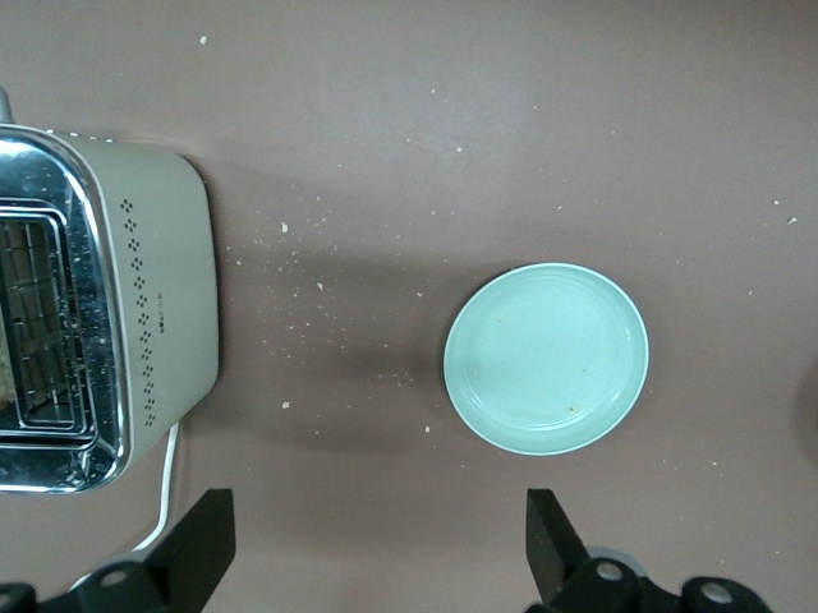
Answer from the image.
How far does the hand need to go straight ahead to be even with the toaster at <109, 305>? -> 0.154 m
Tell me the horizontal and vertical moves to align the end effector with the toaster at <109, 305>. -> left: 0.184 m, then up: 0.053 m
Looking at the image, how far left or right of the fingertips is the pale mint-green round plate at <546, 354>? -> right: 0.144 m
how much further does the gripper need to advance to be level with the pale mint-green round plate at <546, 354> -> 0.337 m
